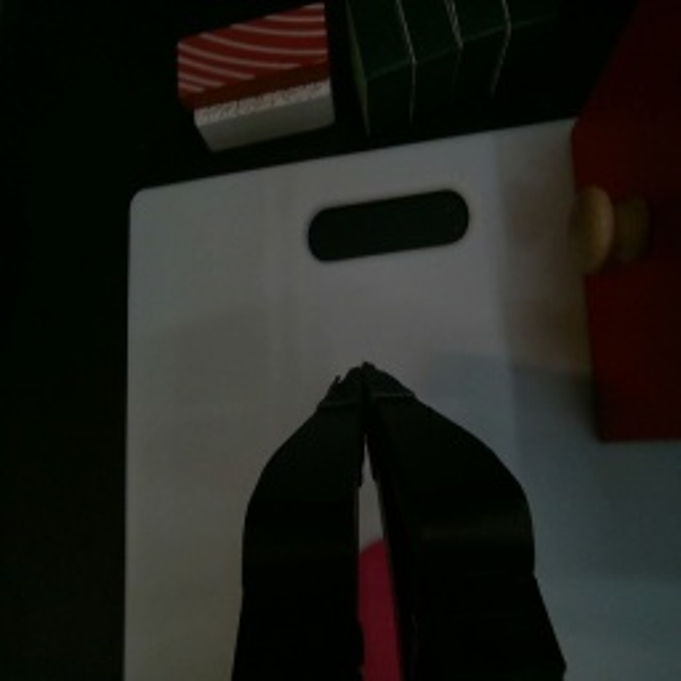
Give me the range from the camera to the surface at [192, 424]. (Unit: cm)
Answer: 20.6 cm.
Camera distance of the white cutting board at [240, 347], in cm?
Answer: 20.9 cm.
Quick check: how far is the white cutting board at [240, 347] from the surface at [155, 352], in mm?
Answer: 46 mm.
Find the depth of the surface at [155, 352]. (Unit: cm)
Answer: 21.5 cm.
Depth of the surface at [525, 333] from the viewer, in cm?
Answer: 19.3 cm.
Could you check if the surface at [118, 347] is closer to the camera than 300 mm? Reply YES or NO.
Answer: YES.
